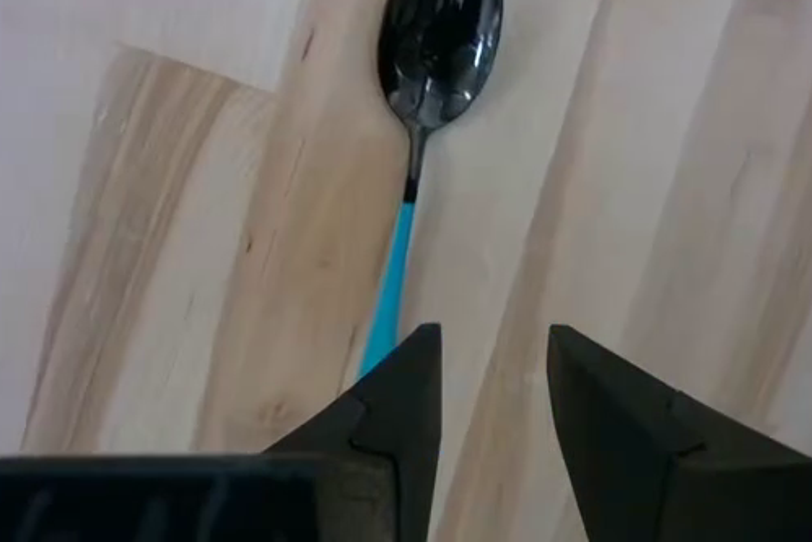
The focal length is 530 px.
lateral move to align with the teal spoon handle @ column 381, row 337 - 32 mm left
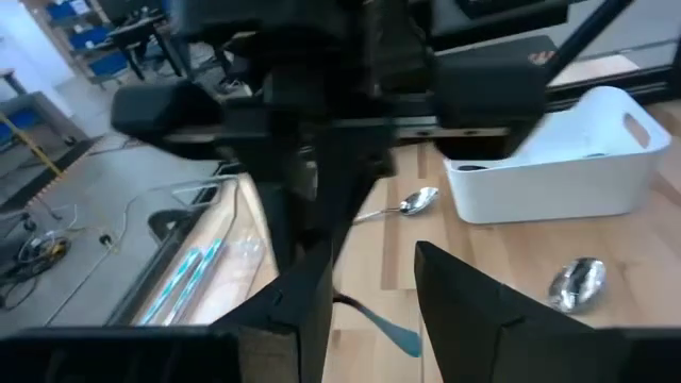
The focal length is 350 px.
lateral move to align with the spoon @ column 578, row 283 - 188 mm right
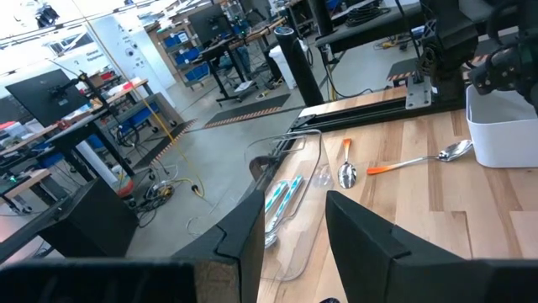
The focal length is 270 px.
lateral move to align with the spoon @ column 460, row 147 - 298 mm right
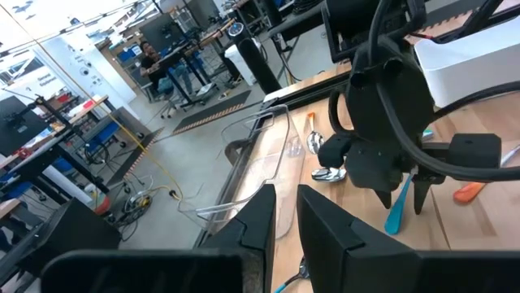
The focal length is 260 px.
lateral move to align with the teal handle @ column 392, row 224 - 156 mm right
